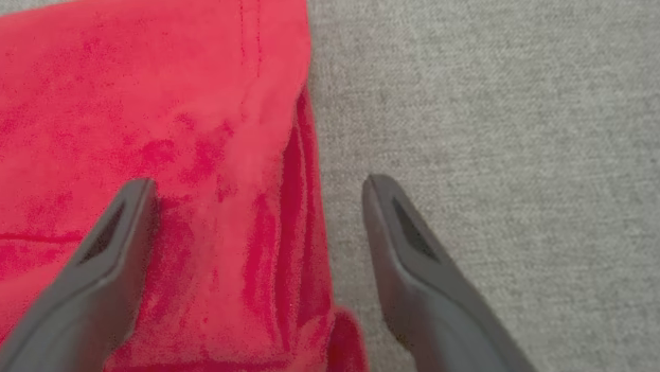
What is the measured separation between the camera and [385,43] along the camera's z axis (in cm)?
14.5

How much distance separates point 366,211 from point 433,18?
0.238 ft

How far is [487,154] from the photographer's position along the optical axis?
0.130 m

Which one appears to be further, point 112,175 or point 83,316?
point 112,175

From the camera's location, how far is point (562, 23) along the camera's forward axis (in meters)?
0.148

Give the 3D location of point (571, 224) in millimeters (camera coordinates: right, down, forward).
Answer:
(54, 8, 123)

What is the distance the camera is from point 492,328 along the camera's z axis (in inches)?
3.03

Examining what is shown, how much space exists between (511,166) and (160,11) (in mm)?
101

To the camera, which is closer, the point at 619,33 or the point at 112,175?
the point at 112,175

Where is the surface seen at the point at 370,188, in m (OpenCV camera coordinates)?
(0.008, 0.000, 0.105)

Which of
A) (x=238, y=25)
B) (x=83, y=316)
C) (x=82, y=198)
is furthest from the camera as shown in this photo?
(x=238, y=25)

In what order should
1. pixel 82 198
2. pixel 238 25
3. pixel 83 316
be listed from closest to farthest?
pixel 83 316 < pixel 82 198 < pixel 238 25

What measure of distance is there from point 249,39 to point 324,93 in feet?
0.082

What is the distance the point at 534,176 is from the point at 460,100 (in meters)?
0.026

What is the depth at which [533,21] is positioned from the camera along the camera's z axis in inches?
5.85

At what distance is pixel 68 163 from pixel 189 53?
0.139 feet

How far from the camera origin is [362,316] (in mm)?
113

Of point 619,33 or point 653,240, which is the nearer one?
point 653,240

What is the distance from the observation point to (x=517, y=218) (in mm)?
123

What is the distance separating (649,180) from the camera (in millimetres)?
127

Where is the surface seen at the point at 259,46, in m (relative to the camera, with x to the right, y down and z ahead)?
(-0.019, -0.037, 0.135)

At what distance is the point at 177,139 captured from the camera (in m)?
0.121

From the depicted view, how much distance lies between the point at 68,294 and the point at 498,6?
0.134 meters
